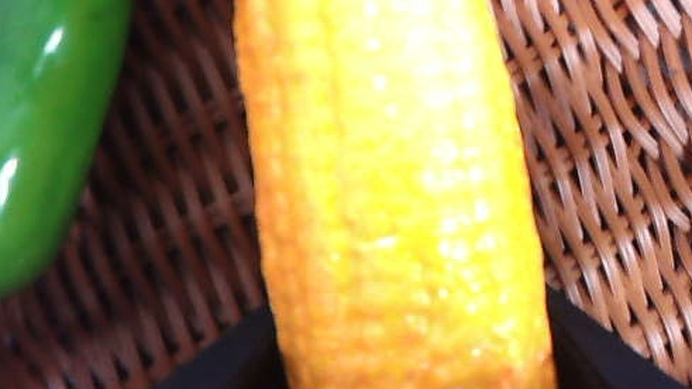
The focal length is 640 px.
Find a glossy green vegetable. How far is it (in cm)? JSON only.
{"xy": [41, 47], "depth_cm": 10.2}
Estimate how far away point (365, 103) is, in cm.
8.1
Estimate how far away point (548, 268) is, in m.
0.141
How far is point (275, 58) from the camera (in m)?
0.085
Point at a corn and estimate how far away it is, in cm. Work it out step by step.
Position in the image: (393, 161)
Opposite edges: (254, 166), (520, 135)
Span in pixels = √((520 - 254)² + (166 - 135)²) = 268 px
Physical span ≈ 3.7 cm
Distance from the camera = focal length × physical span / span in pixels = 640 × 3.7 / 268 = 8.8 cm
